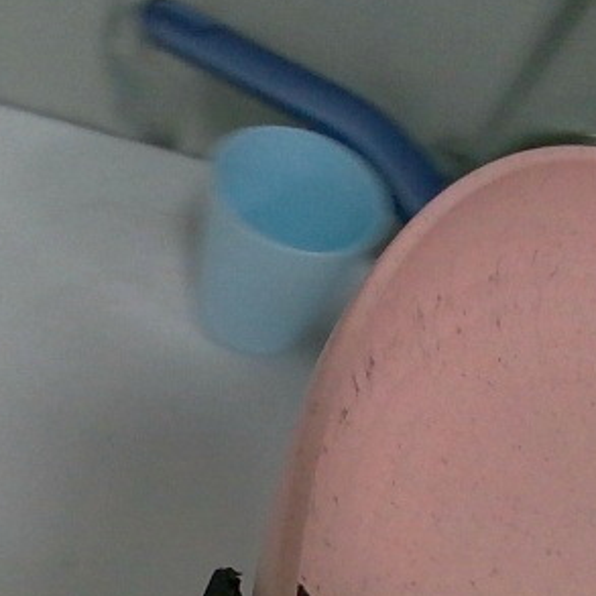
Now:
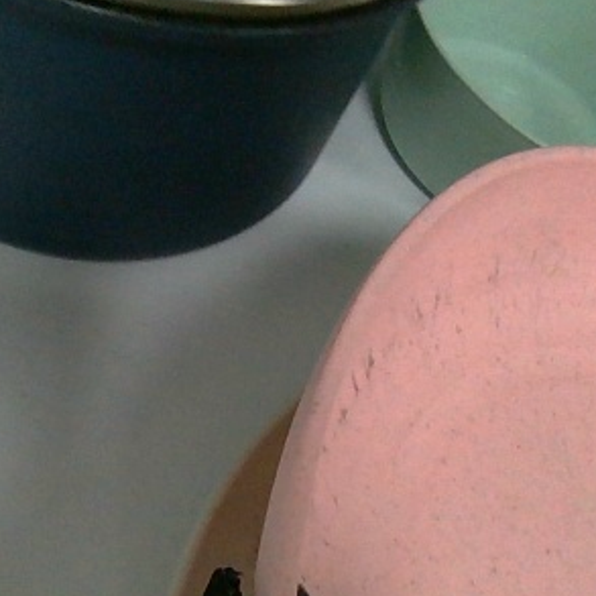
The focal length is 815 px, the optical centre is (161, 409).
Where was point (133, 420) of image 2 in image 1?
out of view
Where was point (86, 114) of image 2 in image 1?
out of view
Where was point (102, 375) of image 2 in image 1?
out of view
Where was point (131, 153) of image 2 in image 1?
out of view
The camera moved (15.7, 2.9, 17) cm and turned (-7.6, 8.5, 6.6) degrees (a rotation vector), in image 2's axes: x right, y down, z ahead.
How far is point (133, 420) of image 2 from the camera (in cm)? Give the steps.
Same point in image 1: out of view, so can't triangulate
Estimated depth ~ 20.0 cm
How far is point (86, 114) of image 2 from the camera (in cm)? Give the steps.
Same point in image 1: out of view, so can't triangulate
Estimated depth ~ 16.7 cm
